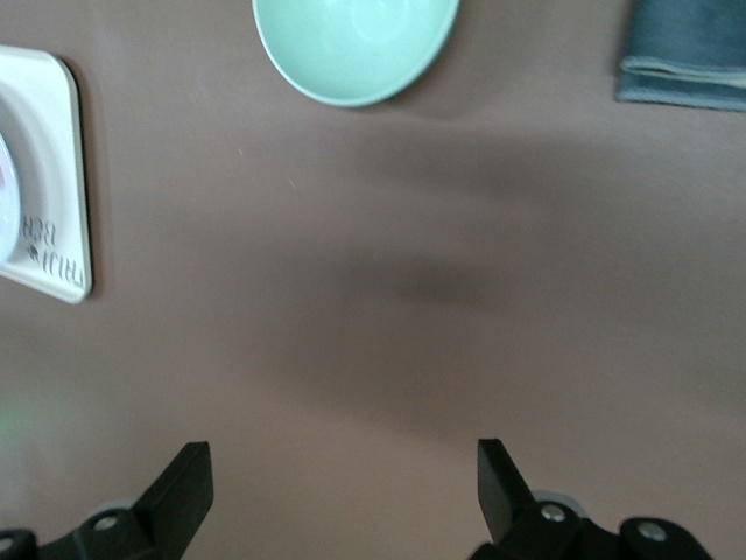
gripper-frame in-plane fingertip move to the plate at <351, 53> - left 0.5 cm; up 20.2 cm
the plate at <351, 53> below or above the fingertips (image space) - above
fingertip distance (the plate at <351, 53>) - 27.0 cm
